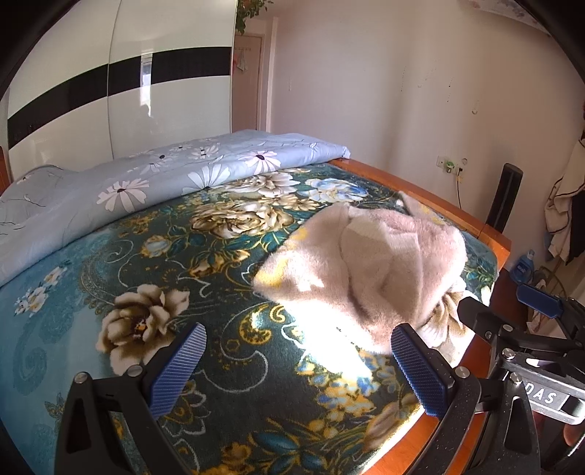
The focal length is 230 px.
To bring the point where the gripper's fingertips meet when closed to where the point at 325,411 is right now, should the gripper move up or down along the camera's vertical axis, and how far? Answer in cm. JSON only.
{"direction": "down", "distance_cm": 11.8}

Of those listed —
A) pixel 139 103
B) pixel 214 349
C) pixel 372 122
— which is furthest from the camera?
pixel 372 122

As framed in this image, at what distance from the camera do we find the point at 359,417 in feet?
0.595

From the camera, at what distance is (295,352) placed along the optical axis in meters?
0.239

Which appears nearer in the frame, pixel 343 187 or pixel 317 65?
pixel 343 187

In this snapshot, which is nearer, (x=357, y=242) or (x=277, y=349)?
(x=277, y=349)

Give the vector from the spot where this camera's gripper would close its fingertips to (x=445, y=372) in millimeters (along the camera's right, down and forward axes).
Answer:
(60, 11, -63)

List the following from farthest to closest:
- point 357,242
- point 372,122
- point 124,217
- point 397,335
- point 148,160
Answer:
point 372,122 → point 148,160 → point 124,217 → point 357,242 → point 397,335

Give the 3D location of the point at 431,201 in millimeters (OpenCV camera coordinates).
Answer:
(423, -178, 598)

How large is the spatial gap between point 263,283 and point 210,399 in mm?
158

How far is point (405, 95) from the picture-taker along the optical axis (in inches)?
50.96

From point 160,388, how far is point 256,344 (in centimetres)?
18.3

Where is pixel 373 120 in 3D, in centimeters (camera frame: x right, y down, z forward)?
(67.8, -122.1, 164.3)

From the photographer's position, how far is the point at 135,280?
308mm

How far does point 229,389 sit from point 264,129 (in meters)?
3.511

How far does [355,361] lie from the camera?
0.765 feet

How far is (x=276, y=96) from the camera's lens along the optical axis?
256.9cm

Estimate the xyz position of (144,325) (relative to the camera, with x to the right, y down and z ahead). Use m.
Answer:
(-0.204, 0.091, 0.243)

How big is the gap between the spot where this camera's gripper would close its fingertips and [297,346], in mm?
133

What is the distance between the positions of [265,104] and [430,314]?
11.418ft

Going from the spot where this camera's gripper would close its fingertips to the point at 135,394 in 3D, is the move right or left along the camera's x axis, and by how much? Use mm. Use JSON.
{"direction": "left", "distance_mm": 57}

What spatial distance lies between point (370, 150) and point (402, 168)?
0.365m

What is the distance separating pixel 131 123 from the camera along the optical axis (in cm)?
110.1

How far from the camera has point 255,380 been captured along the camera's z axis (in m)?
0.208

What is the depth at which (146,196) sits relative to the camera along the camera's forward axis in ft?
1.627

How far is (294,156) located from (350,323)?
66.2cm

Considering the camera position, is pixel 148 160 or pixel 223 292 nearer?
pixel 223 292
